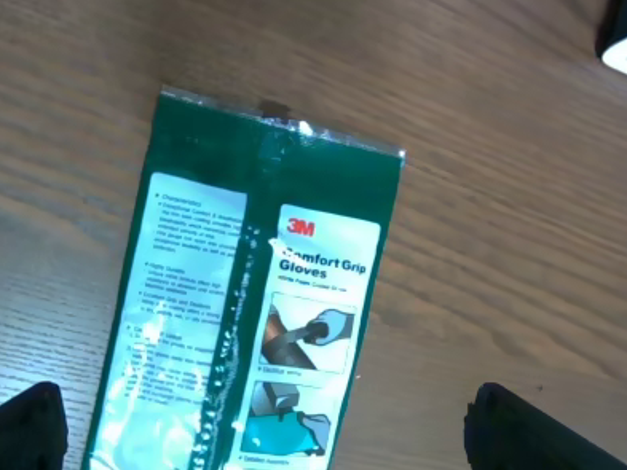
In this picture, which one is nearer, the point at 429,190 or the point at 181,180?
the point at 181,180

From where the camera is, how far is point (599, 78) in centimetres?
35.5

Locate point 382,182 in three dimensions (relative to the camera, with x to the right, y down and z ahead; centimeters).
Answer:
(3.8, -3.0, 30.0)

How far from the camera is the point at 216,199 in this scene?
10.51 inches

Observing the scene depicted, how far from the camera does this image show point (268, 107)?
0.930 ft

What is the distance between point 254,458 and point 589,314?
245 mm

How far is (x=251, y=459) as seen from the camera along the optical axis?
276 mm

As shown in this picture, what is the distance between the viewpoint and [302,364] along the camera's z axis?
28.5 centimetres

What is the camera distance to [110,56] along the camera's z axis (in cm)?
25.4

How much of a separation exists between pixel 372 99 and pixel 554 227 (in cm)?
15.1

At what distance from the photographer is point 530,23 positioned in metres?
0.33

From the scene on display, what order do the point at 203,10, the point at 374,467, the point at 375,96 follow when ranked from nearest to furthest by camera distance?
the point at 203,10 → the point at 375,96 → the point at 374,467

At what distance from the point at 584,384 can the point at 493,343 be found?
0.269 feet

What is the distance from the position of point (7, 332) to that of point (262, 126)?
0.554ft

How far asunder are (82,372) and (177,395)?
52 millimetres

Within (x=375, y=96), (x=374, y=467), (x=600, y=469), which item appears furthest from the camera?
(x=374, y=467)

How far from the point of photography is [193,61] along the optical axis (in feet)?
0.88

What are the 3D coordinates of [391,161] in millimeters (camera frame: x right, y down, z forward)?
(44, -42, 302)

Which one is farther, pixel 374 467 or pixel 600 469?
pixel 374 467

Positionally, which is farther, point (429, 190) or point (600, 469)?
point (429, 190)

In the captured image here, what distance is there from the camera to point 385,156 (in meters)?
0.30

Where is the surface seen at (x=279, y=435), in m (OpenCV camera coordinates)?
(-0.019, 0.109, 0.281)

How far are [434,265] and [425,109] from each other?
9.5 cm
